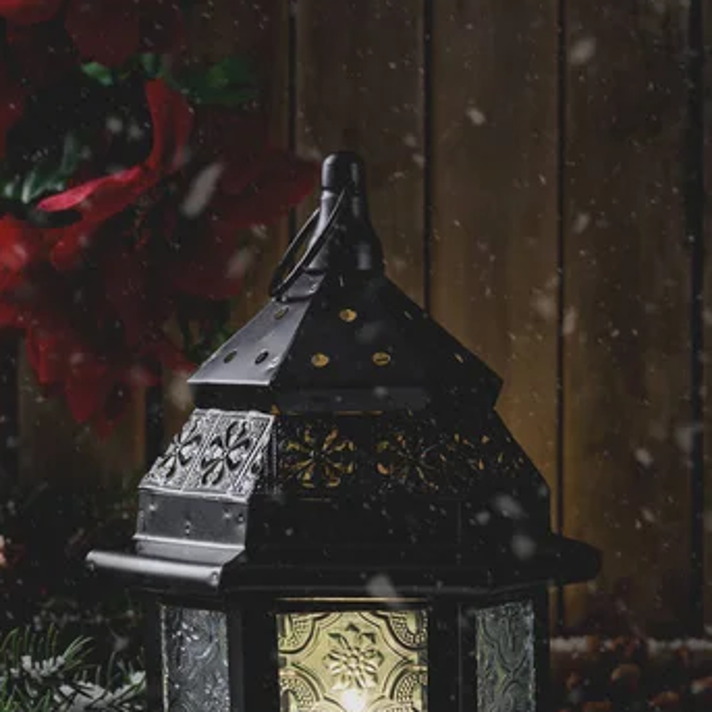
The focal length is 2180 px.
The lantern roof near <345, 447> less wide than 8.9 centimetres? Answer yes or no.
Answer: no
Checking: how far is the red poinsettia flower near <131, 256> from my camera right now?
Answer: The camera is 85.2 centimetres from the red poinsettia flower near <131, 256>.
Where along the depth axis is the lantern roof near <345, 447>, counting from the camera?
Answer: It's 73.5 centimetres away.
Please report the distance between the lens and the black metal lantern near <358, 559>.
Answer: It's 72.0 centimetres away.
